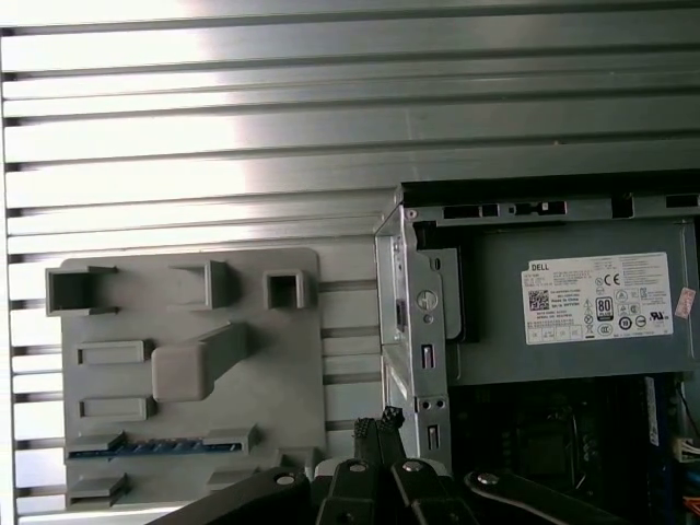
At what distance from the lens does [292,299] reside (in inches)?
14.08

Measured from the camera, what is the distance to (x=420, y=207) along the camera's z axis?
20.9 centimetres

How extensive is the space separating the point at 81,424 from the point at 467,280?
34.1 centimetres

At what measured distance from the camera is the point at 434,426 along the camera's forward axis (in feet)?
0.667

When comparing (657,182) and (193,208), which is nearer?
(657,182)

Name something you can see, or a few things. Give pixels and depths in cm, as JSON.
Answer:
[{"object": "plate", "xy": [252, 361], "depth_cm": 36.5}, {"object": "ram", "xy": [153, 446], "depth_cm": 34.9}]

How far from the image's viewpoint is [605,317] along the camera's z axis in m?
0.220

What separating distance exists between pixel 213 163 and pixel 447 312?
0.261m

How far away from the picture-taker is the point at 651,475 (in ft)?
1.123

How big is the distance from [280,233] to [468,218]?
20.2cm

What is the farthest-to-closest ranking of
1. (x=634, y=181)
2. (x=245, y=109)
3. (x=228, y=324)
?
1. (x=245, y=109)
2. (x=228, y=324)
3. (x=634, y=181)

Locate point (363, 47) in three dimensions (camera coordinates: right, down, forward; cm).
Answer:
(1.3, -19.5, 38.0)

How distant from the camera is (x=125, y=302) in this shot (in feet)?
1.198

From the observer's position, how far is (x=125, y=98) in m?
0.376

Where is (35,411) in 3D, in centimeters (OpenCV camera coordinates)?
(-26.8, 12.3, 36.7)

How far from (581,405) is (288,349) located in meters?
0.250

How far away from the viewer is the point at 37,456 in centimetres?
36.5

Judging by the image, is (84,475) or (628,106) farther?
(628,106)
